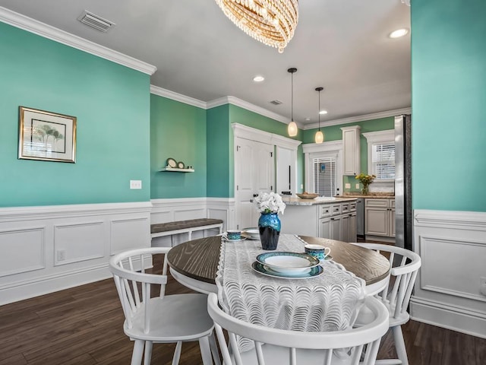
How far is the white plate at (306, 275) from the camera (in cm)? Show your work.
Endpoints: (251, 267), (323, 271)
Actual span ≈ 29.9 cm
Apparent span = √((323 - 251)² + (271 - 267)²) = 72 px
Focal length ≈ 280 px
Distance from the camera = focal length × actual span / apparent span = 280 × 29.9 / 72 = 116.3 cm
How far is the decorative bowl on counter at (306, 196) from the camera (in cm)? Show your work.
Endpoints: (296, 195), (318, 196)
Actual span ≈ 32.1 cm
Apparent span = √((318 - 296)² + (196 - 195)²) = 22 px
Distance from the camera = focal length × actual span / apparent span = 280 × 32.1 / 22 = 408.5 cm
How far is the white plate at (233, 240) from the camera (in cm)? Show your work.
Endpoints: (221, 239), (245, 239)
Actual span ≈ 16.2 cm
Apparent span = 245 - 221 = 24 px
Distance from the camera = focal length × actual span / apparent span = 280 × 16.2 / 24 = 189.0 cm
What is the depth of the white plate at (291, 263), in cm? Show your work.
Endpoints: (256, 259), (320, 261)
Actual span ≈ 29.5 cm
Apparent span = √((320 - 256)² + (261 - 259)²) = 64 px
Distance from the camera = focal length × actual span / apparent span = 280 × 29.5 / 64 = 129.1 cm
